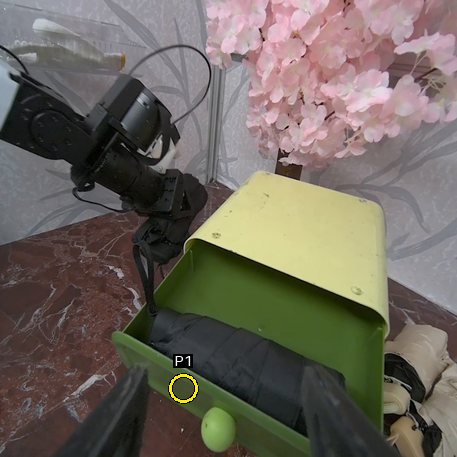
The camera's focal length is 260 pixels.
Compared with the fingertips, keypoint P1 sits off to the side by 3 centimetres left.
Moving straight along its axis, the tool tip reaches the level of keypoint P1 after 5 centimetres.
